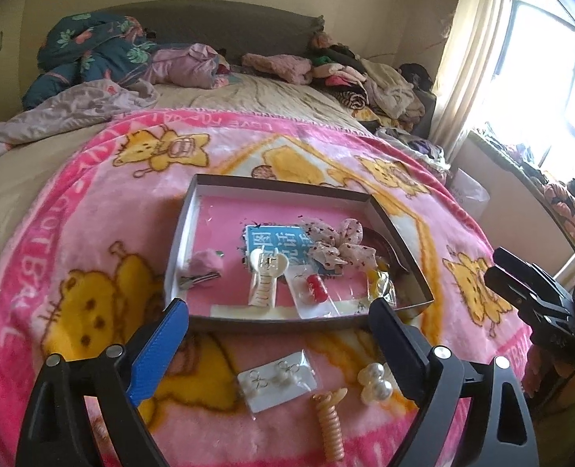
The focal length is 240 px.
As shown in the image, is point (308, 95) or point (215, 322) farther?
point (308, 95)

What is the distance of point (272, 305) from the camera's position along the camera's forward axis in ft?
0.765

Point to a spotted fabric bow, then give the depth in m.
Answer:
(337, 243), 0.315 m

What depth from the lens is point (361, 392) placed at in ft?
0.674

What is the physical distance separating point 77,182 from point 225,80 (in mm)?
1036

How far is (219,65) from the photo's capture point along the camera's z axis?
51.68 inches

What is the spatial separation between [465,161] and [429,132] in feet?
1.248

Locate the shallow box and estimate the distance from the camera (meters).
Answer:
(198, 322), 0.187 meters

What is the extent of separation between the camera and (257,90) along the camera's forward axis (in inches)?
41.94

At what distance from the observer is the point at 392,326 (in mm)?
89

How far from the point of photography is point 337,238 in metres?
0.317

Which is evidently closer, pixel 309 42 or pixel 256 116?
pixel 256 116

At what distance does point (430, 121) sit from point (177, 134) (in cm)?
188.9

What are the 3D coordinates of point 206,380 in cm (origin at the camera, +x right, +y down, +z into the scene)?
(-7.1, 13.0, 17.9)

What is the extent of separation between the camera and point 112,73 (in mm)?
690

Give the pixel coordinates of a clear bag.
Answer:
(315, 288)

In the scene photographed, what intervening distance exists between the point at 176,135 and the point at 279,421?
56.2 cm

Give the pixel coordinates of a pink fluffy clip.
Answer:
[206,264]

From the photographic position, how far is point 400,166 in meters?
0.682

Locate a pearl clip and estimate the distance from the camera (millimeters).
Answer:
(374,382), 195 millimeters

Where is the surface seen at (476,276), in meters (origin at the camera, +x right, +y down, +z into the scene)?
(0.401, 0.088, 0.394)

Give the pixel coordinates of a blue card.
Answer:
(273, 243)

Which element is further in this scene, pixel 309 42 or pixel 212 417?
pixel 309 42
